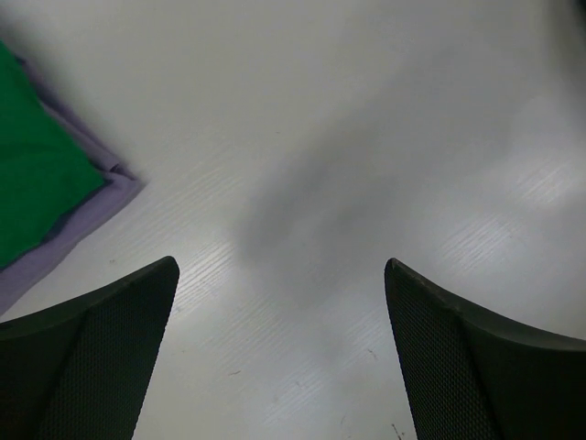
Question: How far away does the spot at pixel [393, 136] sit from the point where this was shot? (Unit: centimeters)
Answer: 38.2 cm

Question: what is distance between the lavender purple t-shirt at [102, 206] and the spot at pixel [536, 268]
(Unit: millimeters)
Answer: 461 mm

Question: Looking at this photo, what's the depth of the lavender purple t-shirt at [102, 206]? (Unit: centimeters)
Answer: 34.0 cm

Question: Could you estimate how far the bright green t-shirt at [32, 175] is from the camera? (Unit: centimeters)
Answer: 29.8 cm

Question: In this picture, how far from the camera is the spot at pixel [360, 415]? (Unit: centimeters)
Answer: 38.6 cm

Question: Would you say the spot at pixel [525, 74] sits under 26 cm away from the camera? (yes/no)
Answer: no

